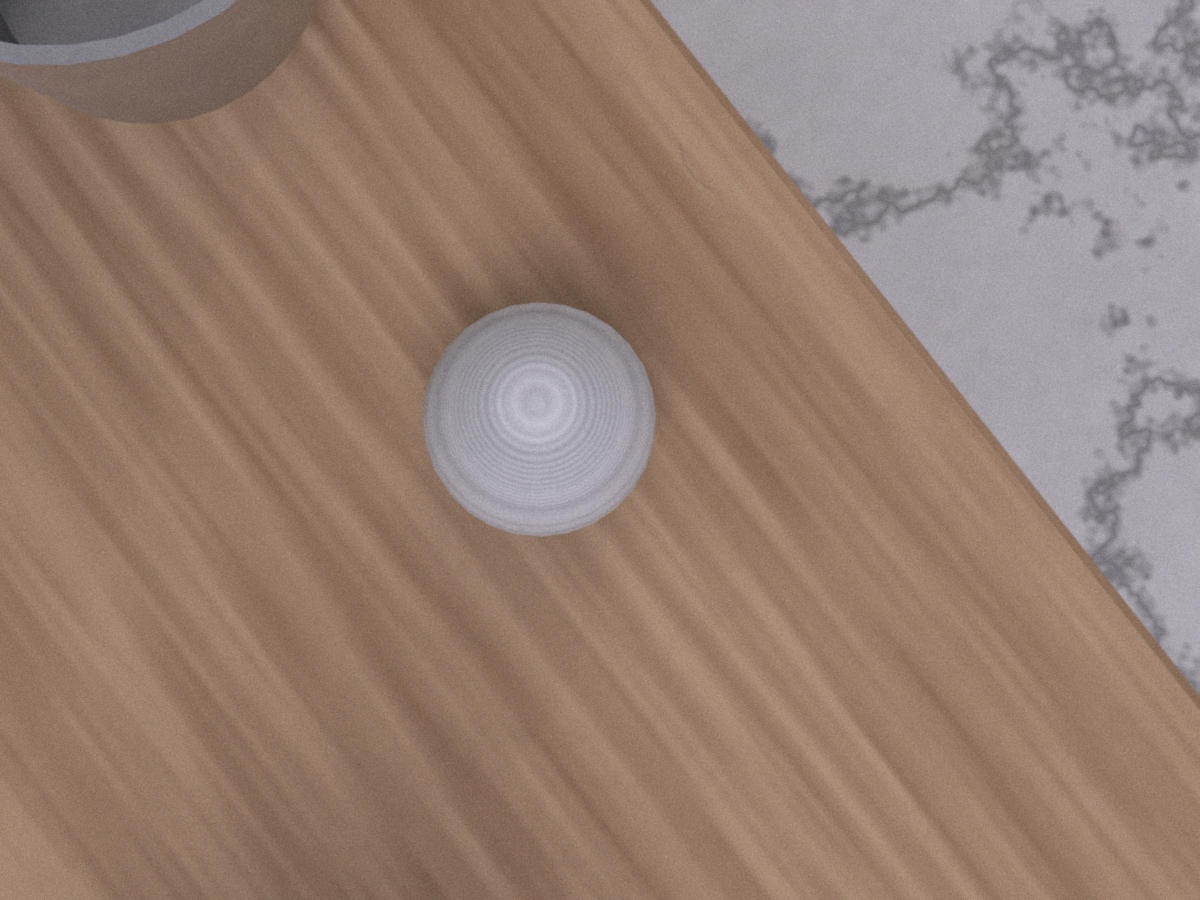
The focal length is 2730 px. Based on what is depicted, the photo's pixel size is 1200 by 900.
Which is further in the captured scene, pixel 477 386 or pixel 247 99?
pixel 247 99

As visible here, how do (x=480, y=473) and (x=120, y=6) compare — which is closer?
(x=480, y=473)

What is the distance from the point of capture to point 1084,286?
4.403 feet

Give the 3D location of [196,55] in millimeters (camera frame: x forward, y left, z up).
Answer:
(429, 63, 62)

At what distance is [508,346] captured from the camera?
17.74 inches

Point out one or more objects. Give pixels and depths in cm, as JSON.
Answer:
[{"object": "ball", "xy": [539, 419], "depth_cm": 44.6}]

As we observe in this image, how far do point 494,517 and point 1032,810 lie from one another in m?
0.11

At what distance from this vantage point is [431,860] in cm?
47.6

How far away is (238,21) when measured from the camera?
16.62 inches

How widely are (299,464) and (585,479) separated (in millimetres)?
62

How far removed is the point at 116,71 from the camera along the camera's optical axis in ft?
1.38

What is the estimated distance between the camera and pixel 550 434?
1.464 ft

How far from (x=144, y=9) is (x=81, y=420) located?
75 millimetres

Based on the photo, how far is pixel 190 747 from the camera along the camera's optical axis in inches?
18.84

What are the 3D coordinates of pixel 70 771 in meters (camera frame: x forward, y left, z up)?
(0.478, 0.093, -0.056)

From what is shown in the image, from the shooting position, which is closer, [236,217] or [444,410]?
[444,410]

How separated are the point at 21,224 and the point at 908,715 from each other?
181 millimetres

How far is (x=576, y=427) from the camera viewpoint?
447 millimetres
